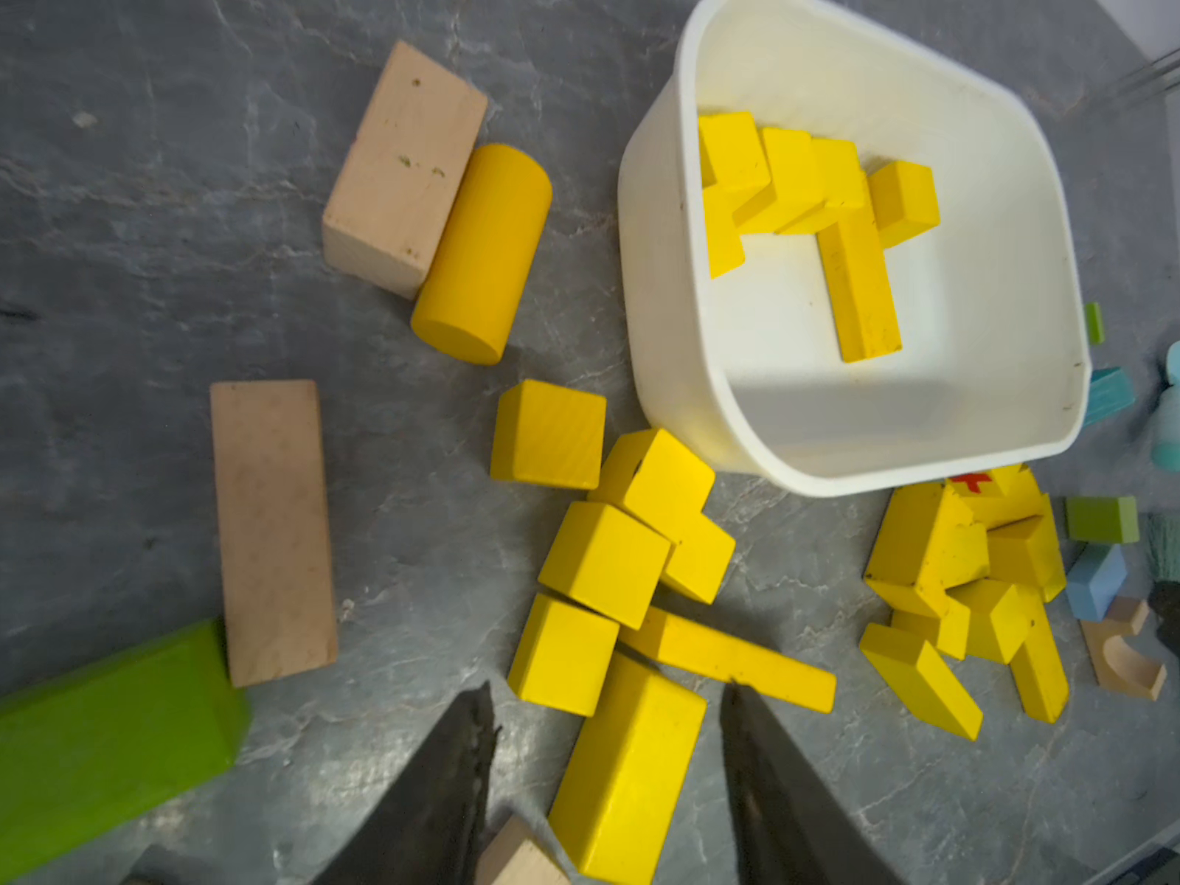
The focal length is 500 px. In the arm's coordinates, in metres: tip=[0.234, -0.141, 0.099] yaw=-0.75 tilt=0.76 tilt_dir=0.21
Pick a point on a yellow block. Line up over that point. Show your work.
Yellow block: at (616, 797)
Spot straight below the gripper: (475, 624)
Offset right in the picture ≈ 0.038 m
Offset up in the picture ≈ -0.048 m
Picture right, in the arm's axes = (cos(yaw), sin(yaw)) = (cos(-0.75), sin(-0.75)) = (0.732, -0.682)
Picture up, in the arm's axes = (-sin(yaw), cos(yaw)) = (0.682, 0.732)
Move = offset right × picture right + offset up × picture up = 0.038 × (0.732, -0.682) + (-0.048) × (0.682, 0.732) = (-0.005, -0.061) m
Goal = tip + move = (0.234, -0.141) + (-0.005, -0.061) = (0.229, -0.202) m
Length of the move = √((-0.005)² + (-0.061)²) = 0.061 m
Already lined up (within 0.02 m)? 0.061 ≥ 0.02, so no
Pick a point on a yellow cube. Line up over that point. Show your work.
Yellow cube: at (568, 637)
Spot straight below the gripper: (475, 624)
Offset right in the picture ≈ 0.027 m
Offset up in the picture ≈ -0.004 m
Picture right, in the arm's axes = (cos(yaw), sin(yaw)) = (cos(-0.75), sin(-0.75)) = (0.732, -0.682)
Picture up, in the arm's axes = (-sin(yaw), cos(yaw)) = (0.682, 0.732)
Move = offset right × picture right + offset up × picture up = 0.027 × (0.732, -0.682) + (-0.004) × (0.682, 0.732) = (0.017, -0.021) m
Goal = tip + move = (0.234, -0.141) + (0.017, -0.021) = (0.251, -0.162) m
Length of the move = √(0.017² + (-0.021)²) = 0.027 m
Already lined up (within 0.02 m)? 0.027 ≥ 0.02, so no
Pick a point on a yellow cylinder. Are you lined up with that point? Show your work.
Yellow cylinder: at (469, 296)
Spot straight below the gripper: (475, 624)
Offset right in the picture ≈ -0.013 m
Offset up in the picture ≈ 0.096 m
Picture right, in the arm's axes = (cos(yaw), sin(yaw)) = (cos(-0.75), sin(-0.75)) = (0.732, -0.682)
Picture up, in the arm's axes = (-sin(yaw), cos(yaw)) = (0.682, 0.732)
Move = offset right × picture right + offset up × picture up = -0.013 × (0.732, -0.682) + 0.096 × (0.682, 0.732) = (0.056, 0.079) m
Goal = tip + move = (0.234, -0.141) + (0.056, 0.079) = (0.290, -0.062) m
Length of the move = √(0.056² + 0.079²) = 0.097 m
Lined up (within 0.02 m)? 0.097 ≥ 0.02, so no
